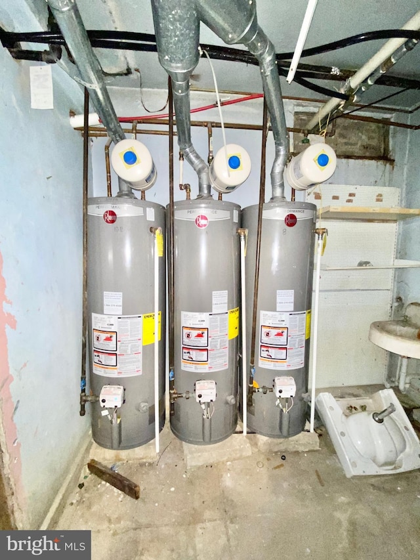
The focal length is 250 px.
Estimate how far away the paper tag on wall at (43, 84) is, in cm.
106.4
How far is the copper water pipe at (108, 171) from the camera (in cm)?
154.6
